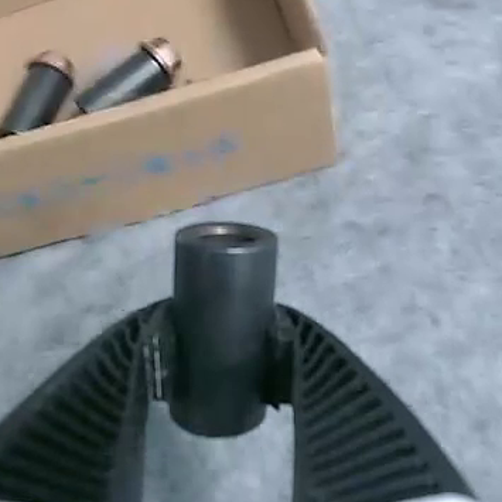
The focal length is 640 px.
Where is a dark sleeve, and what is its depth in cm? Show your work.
Position in the image: (219, 318)
Edges: (214, 436), (230, 222)
Size in the image = √((230 − 214)² + (436 − 222)²) = 215 px
Actual size ≈ 3.8 cm
Distance = focal length × actual size / size in the image = 640 × 3.8 / 215 = 11.3 cm
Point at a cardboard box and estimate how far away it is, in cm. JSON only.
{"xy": [111, 178], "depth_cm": 20.8}
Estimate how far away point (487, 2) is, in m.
0.255
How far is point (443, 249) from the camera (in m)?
0.195
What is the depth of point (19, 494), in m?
0.072
